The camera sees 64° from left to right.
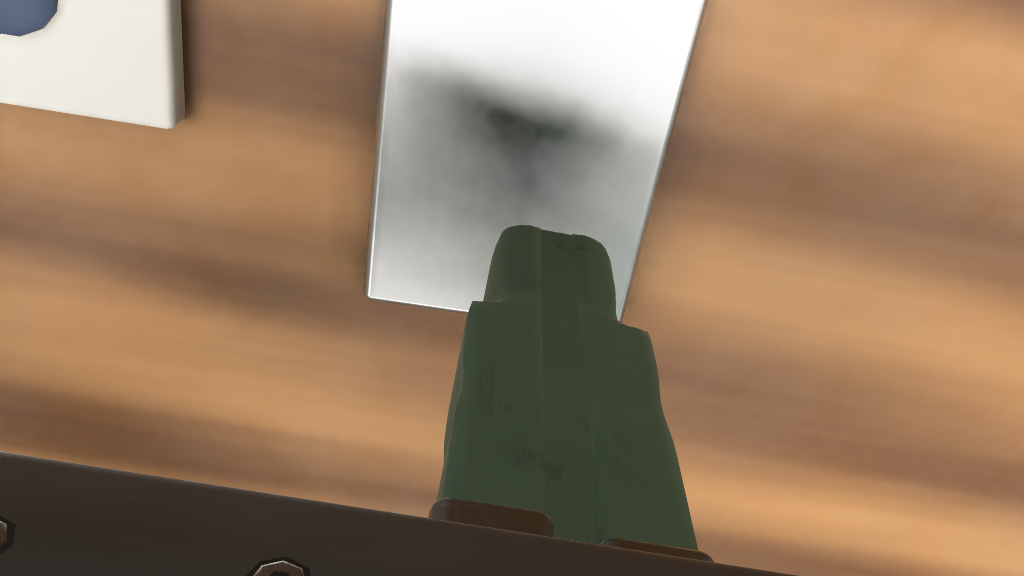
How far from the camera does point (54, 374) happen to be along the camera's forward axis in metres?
0.206

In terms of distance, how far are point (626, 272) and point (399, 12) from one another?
2.84 inches

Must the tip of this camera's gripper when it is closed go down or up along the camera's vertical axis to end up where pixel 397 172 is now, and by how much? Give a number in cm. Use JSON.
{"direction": "up", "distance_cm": 2.2}

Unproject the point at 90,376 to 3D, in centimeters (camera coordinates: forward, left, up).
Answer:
(20.7, 10.7, -2.2)

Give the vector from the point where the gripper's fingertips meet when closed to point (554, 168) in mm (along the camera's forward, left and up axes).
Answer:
(15, -3, 23)

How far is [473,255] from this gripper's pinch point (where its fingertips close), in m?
0.030

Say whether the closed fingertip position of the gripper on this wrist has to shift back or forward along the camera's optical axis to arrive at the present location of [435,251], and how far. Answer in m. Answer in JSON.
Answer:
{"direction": "forward", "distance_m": 0.025}

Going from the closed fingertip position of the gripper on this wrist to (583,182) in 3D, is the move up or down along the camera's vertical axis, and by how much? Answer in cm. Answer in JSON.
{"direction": "up", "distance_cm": 2.0}

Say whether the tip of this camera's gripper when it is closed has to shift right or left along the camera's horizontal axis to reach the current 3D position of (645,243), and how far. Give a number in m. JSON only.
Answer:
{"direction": "right", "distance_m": 0.024}

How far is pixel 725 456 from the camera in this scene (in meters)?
0.216

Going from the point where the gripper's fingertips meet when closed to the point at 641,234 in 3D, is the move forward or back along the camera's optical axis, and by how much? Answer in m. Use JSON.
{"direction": "forward", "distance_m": 0.023}

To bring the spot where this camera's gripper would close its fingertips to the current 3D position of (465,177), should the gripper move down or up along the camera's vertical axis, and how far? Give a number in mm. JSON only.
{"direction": "up", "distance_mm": 21}

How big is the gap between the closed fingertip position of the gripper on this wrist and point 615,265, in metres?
0.031

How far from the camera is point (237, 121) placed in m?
0.172

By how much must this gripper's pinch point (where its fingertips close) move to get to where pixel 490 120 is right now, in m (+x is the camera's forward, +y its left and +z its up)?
(0.010, 0.010, 0.031)

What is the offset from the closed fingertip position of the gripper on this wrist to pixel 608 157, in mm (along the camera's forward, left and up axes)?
(14, -14, 25)

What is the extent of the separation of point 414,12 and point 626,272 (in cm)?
7.0

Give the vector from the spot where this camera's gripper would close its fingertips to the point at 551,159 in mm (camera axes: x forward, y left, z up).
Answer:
(14, -2, 24)

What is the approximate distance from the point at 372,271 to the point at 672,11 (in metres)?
0.083

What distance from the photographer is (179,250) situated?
0.617 feet
